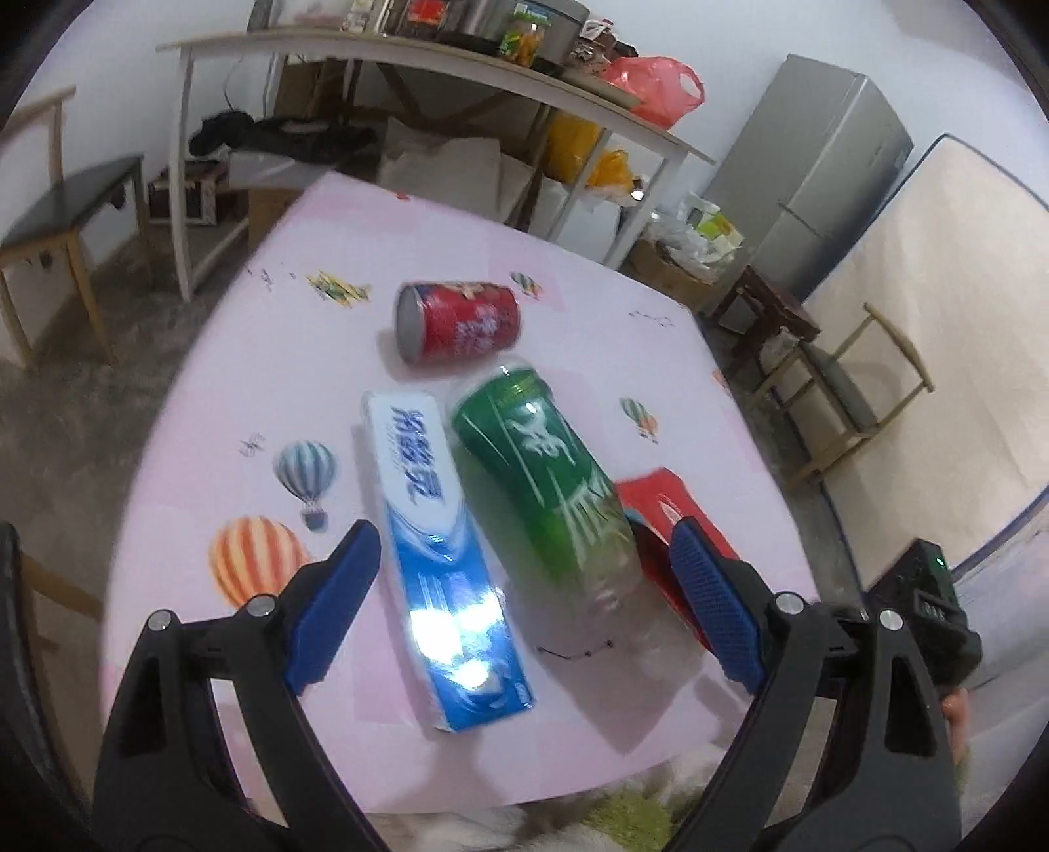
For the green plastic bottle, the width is 0.05 m.
